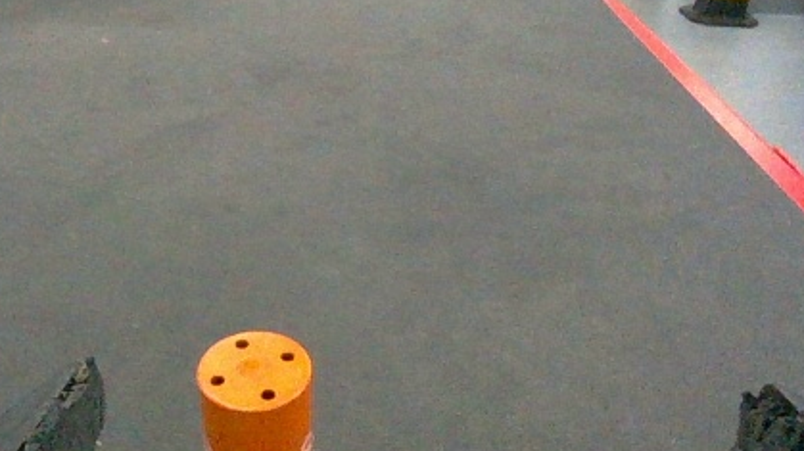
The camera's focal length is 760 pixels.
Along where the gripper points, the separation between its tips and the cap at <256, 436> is 5.1 inches.
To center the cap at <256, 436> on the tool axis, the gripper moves 1.4 inches to the left and 5.9 inches down.
